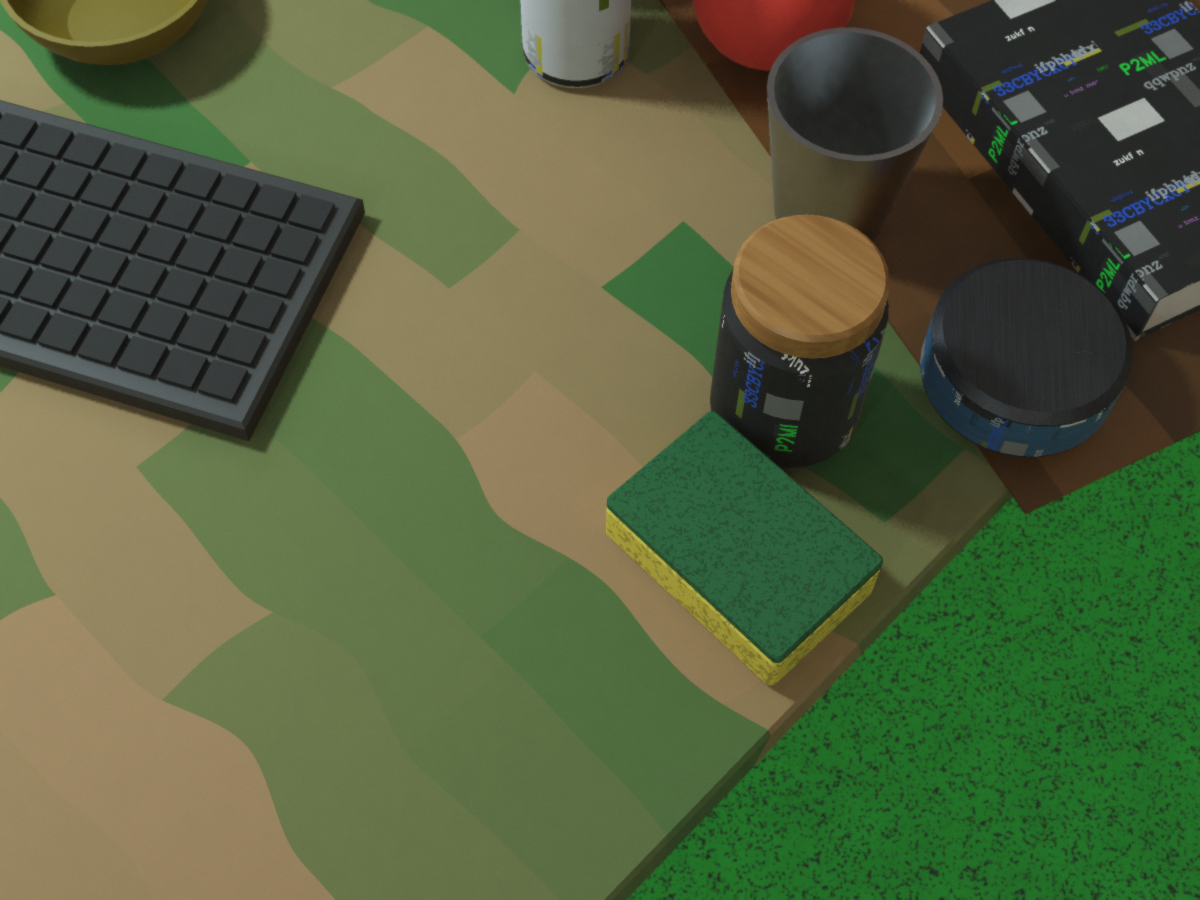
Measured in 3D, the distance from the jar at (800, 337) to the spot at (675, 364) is 11.9 centimeters.
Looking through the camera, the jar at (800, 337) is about 59.8 centimeters away.
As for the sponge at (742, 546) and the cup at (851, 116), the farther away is the cup.
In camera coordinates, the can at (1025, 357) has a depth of 66.8 centimeters.
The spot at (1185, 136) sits 73.2 centimeters from the camera.
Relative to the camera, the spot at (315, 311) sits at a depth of 72.1 centimeters.
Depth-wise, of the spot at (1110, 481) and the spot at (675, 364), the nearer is the spot at (675, 364).
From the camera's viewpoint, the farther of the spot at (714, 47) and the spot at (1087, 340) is the spot at (714, 47).
